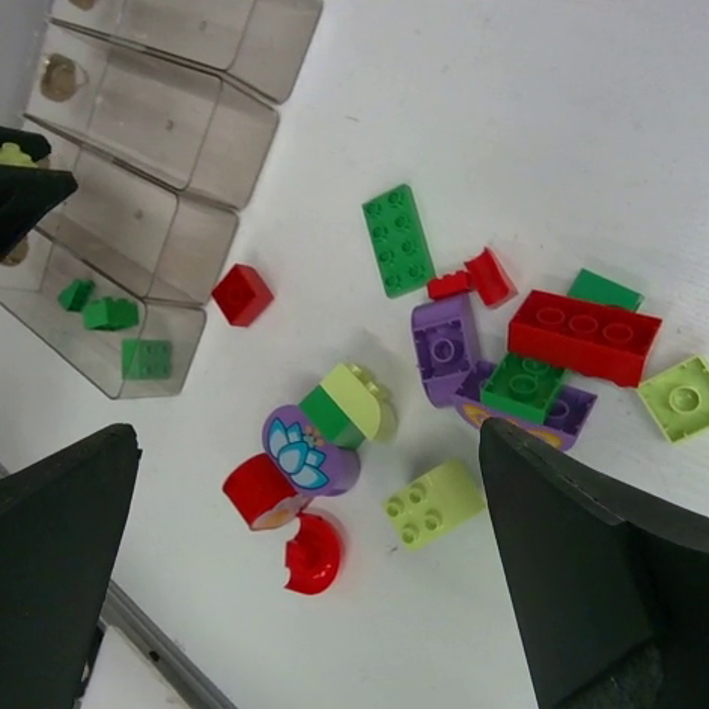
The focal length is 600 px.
Q: Is the small dark green lego located at <524, 386> outside the sphere of radius 83 millimetres centered on the gripper fingertips?
A: Yes
Q: Does the purple lego located at <443, 325> have to be shifted right or left in the frame to come in line with the gripper?
A: Left
Q: In the direction the gripper is pointing, would moving 240 millimetres take the fingertips beyond the purple lego located at <443, 325>?
A: Yes
